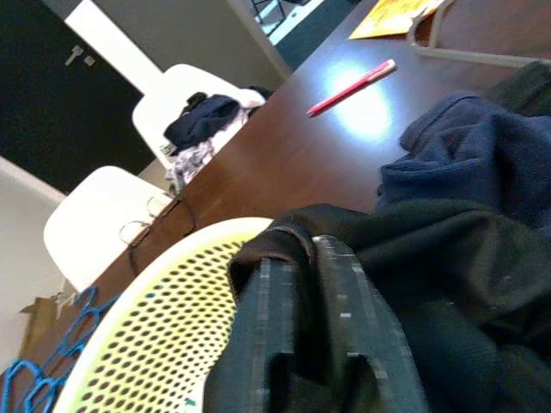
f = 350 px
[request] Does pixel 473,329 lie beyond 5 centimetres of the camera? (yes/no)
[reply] Yes
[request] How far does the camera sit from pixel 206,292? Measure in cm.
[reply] The depth is 33.2 centimetres.
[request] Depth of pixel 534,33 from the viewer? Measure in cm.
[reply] About 35.2 centimetres from the camera.
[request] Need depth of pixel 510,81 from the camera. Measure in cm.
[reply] It's roughly 27.1 centimetres from the lens.
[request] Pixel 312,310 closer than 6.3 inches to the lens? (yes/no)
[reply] Yes
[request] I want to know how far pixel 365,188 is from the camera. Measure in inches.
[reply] I'd say 14.3 inches.
